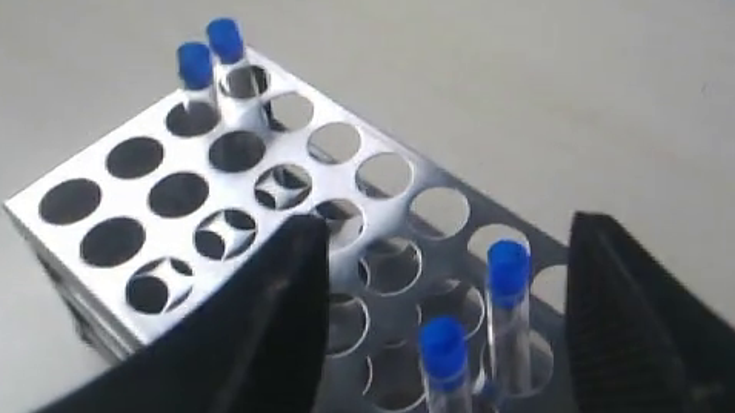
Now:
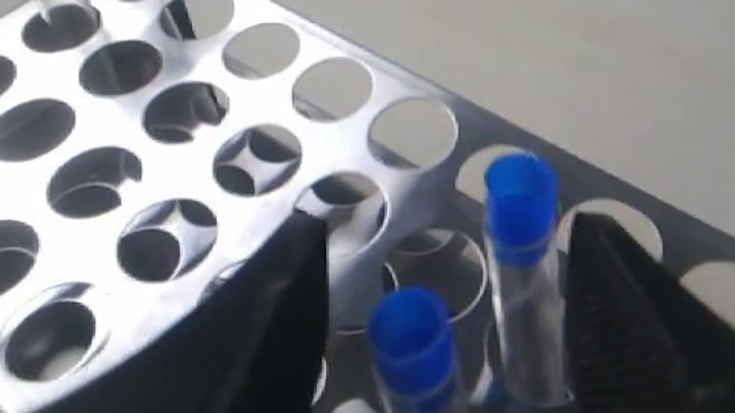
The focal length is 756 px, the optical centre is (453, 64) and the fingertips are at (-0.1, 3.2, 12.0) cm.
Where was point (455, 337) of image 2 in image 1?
[467, 347]
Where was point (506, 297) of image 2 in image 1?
[496, 326]
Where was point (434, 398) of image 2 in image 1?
[453, 382]
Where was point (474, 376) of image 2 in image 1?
[473, 377]
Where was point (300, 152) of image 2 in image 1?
[360, 218]
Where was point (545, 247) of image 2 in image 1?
[522, 297]
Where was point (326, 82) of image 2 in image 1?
[380, 170]
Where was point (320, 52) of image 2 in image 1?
[376, 149]
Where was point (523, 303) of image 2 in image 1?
[507, 331]
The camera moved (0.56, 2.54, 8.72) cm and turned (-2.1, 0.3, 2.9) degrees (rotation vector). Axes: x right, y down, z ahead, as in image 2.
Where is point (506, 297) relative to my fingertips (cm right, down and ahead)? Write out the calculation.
Match in image 1: (496, 326)
Lens distortion: small
Without the rotation = (496, 326) rotated by (2.1, -0.3, -2.9) degrees = (504, 293)
Shift in y = 293 - 297 = -4 px, too small to triangulate
Estimated depth ~ 13.6 cm
Right of the camera = (x - centre x) * depth / focal length = (506 - 453) * 13.6 / 756 = 1.0 cm
Down from the camera = (y - centre y) * depth / focal length = (297 - 64) * 13.6 / 756 = 4.2 cm
From the fingertips = (right, down, depth) - fingertips = (1.0, 4.2, 13.6) - (-0.1, 3.2, 12.0) = (1.1, 1.0, 1.6) cm
If I closed now, would that point be between the fingertips? maybe
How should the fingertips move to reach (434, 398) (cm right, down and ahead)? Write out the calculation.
Match in image 1: (453, 382)
Lens distortion: small
Without the rotation = (453, 382) rotated by (2.1, -0.3, -2.9) degrees = (464, 350)
Shift in y = 350 - 398 = -48 px
Pixels from centre = 350 - 64 = 286 px
Depth = (focal length * move down - pixels from centre * move ahead) / shift = (756 * 2.54 - 286 * 8.72) / (-48) = (1920.24 - 2493.92) / (-48) = -573.68 / (-48) = 12.0 cm
Right of the camera = (x - centre x) * depth / focal length = (434 - 453) * 12.0 / 756 = -0.3 cm
Down from the camera = (y - centre y) * depth / focal length = (398 - 64) * 12.0 / 756 = 5.3 cm
From the fingertips = (right, down, depth) - fingertips = (-0.3, 5.3, 12.0) - (-0.1, 3.2, 12.0) = (-0.2, 2.1, 0.0) cm
If I closed now, would that point be between the fingertips? no
